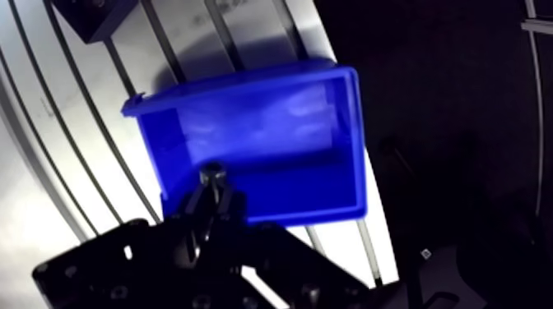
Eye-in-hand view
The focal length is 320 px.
### Work out whether the surface at [440, 149] or the surface at [64, 71] is the more distant one.
surface at [440, 149]

### The surface at [323, 34] vs the surface at [44, 265], which is nearer the lens?
surface at [44, 265]

### What distance separates the surface at [366, 222] from the camera (metres)? A rough figure will do. Just the number.
0.30

### distance from camera to the surface at [483, 157] (metres)? A rough figure will do. Just the number.
1.15

